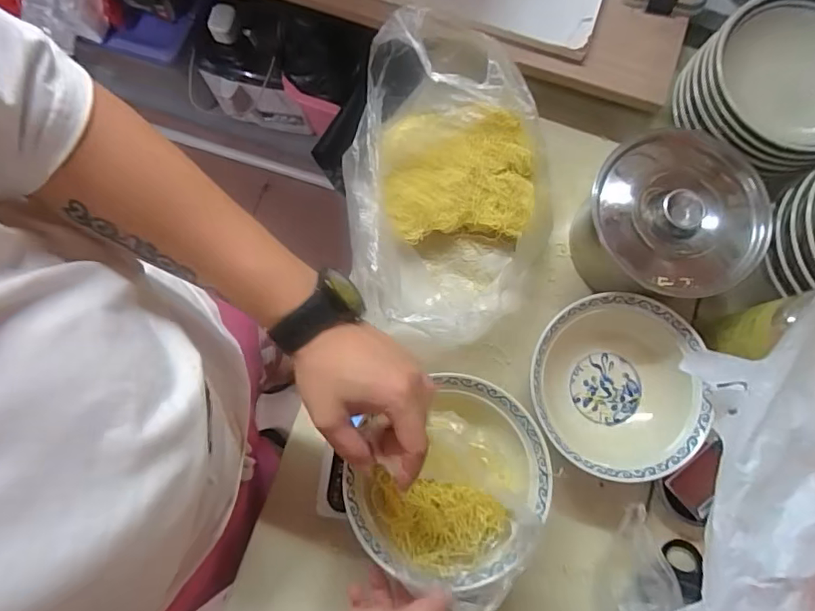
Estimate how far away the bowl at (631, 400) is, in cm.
55.4
